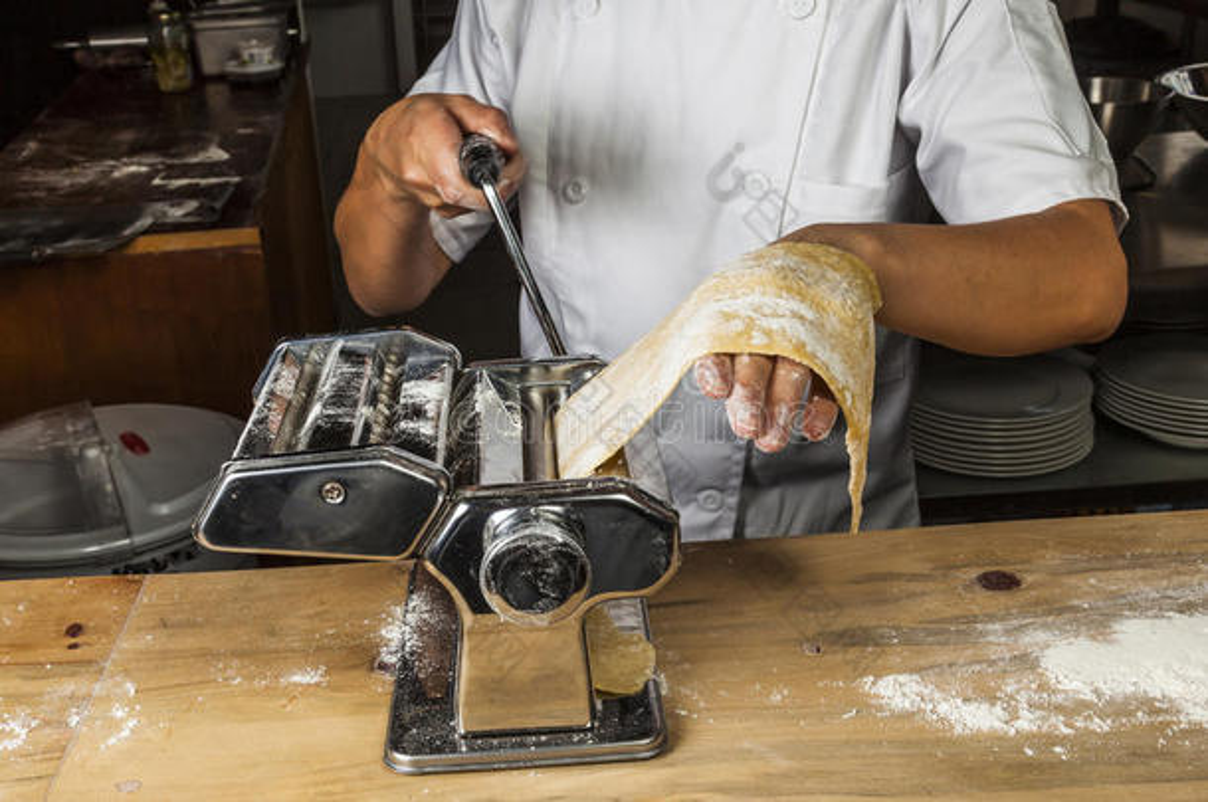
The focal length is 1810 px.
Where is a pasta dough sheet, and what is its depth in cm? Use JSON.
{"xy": [733, 323], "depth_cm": 107.7}
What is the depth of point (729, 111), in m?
1.476
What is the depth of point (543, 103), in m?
1.536
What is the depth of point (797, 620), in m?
1.238
